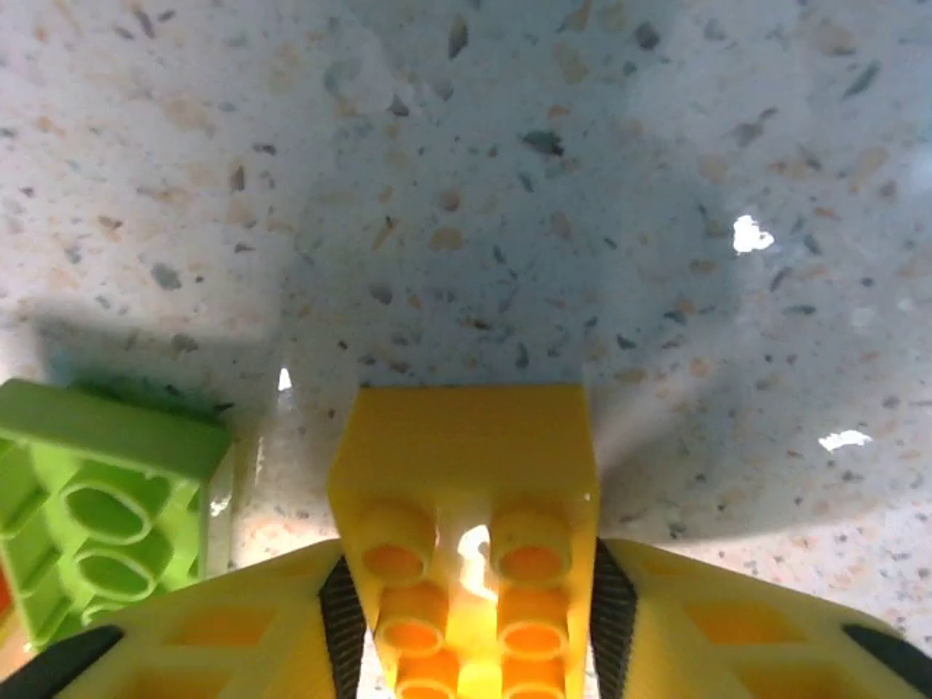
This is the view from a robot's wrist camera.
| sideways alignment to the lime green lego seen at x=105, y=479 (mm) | left 52 |
